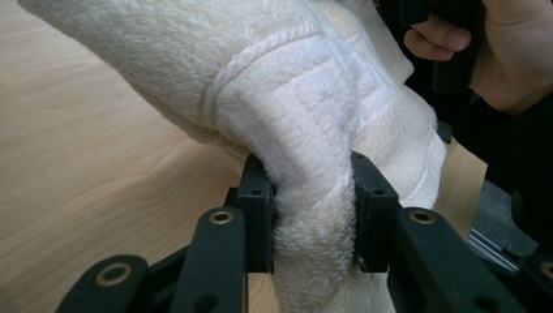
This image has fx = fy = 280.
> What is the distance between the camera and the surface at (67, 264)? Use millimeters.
The surface at (67, 264) sits about 175 mm away.
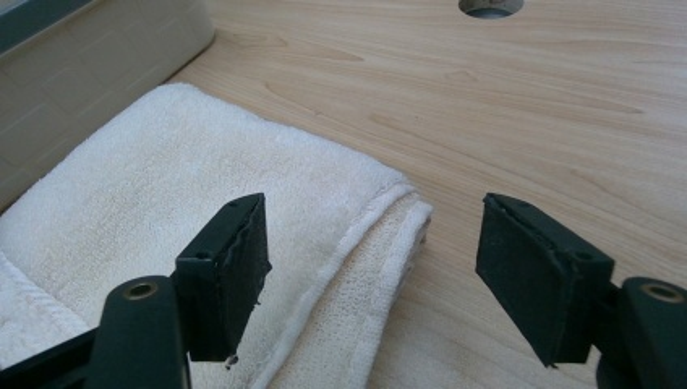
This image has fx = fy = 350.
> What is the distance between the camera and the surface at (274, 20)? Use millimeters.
The surface at (274, 20) sits about 320 mm away.
